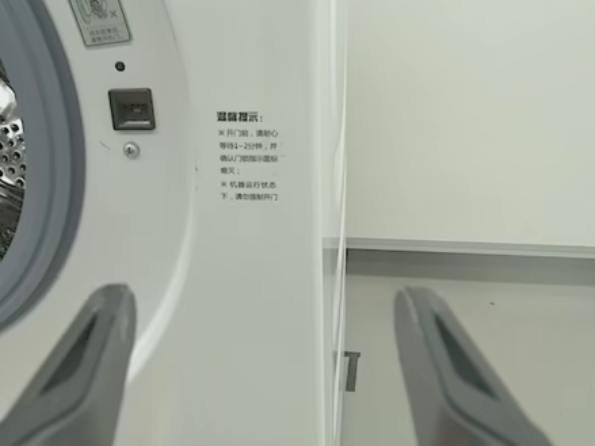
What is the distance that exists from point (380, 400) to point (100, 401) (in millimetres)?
747

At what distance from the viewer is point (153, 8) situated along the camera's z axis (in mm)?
303

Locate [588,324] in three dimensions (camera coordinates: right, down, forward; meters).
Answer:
(0.399, 0.141, 0.933)

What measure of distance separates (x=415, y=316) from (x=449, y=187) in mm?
883

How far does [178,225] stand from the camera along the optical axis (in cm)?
34.5

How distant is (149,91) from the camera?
32.0cm

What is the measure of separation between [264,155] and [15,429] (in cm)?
24.3

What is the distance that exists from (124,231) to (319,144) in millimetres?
118

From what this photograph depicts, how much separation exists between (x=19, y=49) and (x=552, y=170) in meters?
0.786

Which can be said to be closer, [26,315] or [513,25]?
[26,315]

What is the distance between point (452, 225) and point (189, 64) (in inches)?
29.37

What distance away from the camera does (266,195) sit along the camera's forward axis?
319 millimetres

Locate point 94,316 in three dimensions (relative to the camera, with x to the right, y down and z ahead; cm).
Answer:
(-3.1, 1.4, 9.7)

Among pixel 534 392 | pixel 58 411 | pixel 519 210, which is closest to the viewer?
pixel 58 411

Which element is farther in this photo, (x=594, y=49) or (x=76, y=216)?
(x=594, y=49)

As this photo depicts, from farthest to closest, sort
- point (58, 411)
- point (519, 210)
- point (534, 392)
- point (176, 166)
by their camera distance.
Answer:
point (519, 210)
point (534, 392)
point (176, 166)
point (58, 411)

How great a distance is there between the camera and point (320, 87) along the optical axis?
0.305m

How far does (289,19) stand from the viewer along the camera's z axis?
288 millimetres

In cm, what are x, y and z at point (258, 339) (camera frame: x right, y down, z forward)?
(-2.1, 6.3, 35.2)

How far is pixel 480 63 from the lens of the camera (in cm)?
89.1

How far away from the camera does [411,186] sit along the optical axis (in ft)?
3.178

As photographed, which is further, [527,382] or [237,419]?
[527,382]

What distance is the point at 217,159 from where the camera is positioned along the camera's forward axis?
31.2 cm
